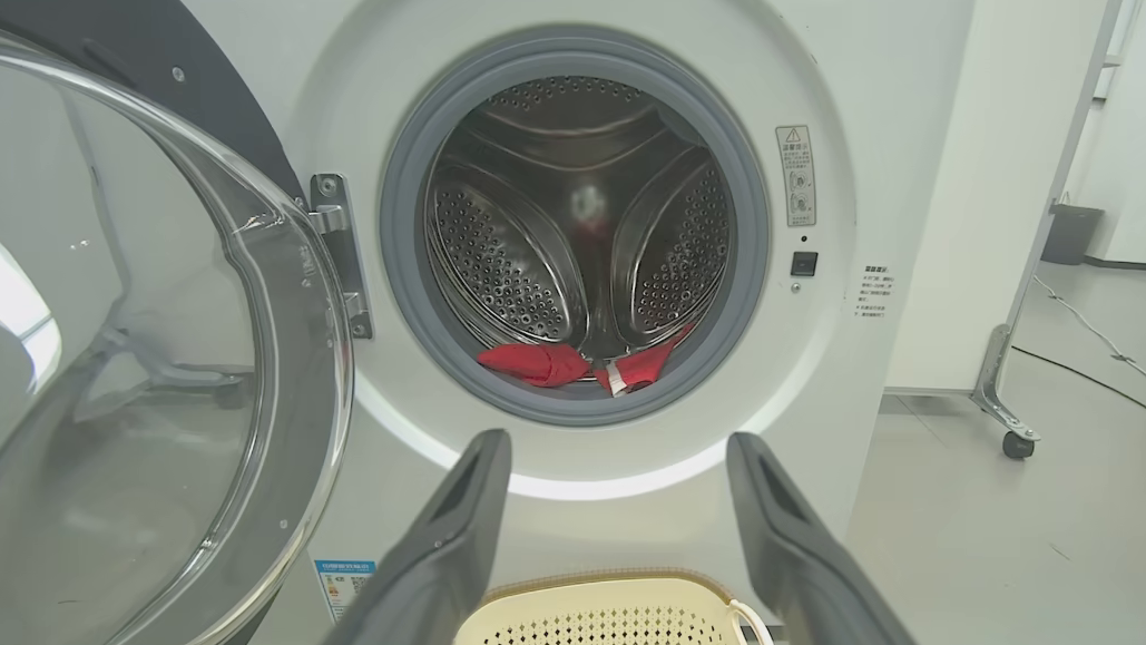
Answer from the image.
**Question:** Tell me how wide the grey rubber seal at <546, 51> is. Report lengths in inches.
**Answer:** approximately 13.1 in

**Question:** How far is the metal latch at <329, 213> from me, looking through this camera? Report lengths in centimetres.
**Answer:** approximately 43.1 cm

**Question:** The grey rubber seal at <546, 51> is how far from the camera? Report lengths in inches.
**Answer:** approximately 16.1 in

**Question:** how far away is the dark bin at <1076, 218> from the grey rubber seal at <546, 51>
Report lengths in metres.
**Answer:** approximately 3.529 m

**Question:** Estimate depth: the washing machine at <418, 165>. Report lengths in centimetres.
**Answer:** approximately 43.8 cm

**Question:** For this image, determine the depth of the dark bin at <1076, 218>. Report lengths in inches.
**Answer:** approximately 111.0 in

